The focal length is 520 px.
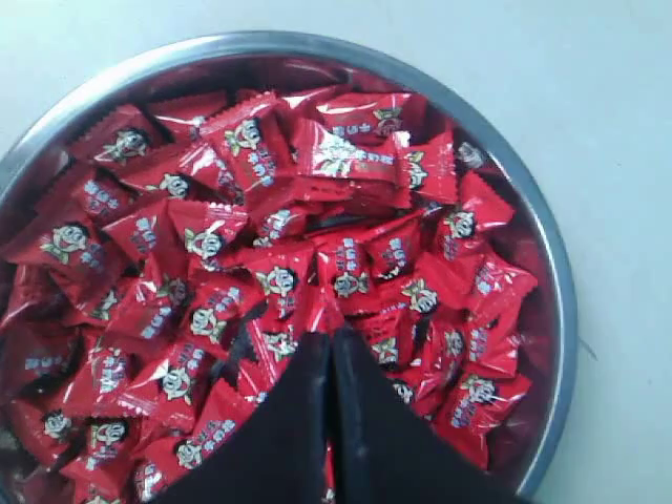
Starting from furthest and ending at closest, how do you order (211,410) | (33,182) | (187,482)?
1. (211,410)
2. (33,182)
3. (187,482)

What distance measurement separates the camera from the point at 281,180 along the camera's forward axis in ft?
0.640

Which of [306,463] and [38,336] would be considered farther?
[38,336]

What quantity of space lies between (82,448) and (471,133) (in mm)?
202

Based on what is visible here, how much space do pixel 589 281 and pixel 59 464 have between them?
0.785 ft

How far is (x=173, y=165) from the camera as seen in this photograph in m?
0.202

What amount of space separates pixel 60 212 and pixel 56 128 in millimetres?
32

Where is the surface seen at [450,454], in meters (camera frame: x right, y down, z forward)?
(0.016, 0.031, 0.071)

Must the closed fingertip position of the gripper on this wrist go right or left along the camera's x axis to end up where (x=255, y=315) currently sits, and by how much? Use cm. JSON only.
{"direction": "left", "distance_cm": 3.3}

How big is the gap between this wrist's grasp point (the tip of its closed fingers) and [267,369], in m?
0.090

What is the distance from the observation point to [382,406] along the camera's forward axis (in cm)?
8.4

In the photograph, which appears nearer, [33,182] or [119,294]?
[33,182]

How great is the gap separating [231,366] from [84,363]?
0.190 feet

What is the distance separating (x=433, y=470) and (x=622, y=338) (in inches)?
8.43

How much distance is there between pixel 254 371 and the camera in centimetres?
21.6

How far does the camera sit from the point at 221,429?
20.8cm

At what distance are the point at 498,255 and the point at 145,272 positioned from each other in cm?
14.4

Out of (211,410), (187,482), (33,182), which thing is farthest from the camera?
(211,410)

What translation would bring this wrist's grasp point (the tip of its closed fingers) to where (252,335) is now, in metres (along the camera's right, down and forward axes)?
(-0.032, 0.010, 0.085)

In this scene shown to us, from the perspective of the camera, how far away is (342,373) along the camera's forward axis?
0.310 feet

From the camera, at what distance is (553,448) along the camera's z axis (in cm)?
20.4

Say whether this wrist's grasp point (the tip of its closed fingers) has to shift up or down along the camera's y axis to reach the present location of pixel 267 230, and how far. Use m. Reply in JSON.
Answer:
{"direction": "up", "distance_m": 0.032}

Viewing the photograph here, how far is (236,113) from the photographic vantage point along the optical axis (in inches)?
7.61

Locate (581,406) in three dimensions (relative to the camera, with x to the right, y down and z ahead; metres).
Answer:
(0.115, 0.082, 0.243)

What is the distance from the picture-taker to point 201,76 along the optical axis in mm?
193

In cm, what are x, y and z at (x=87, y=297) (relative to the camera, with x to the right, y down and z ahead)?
(-9.6, 2.6, 20.4)
